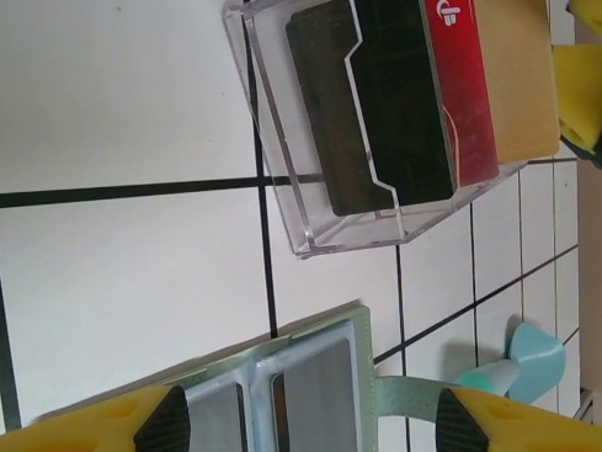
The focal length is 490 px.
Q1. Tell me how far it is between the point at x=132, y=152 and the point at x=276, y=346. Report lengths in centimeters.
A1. 9.9 cm

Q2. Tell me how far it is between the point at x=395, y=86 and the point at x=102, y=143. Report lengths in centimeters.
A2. 11.2 cm

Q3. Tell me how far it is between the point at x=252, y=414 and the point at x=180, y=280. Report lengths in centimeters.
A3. 6.2 cm

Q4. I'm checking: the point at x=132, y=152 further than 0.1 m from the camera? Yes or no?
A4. yes

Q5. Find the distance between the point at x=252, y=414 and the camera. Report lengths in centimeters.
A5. 19.0 cm

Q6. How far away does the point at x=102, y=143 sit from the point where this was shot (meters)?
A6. 0.151 m

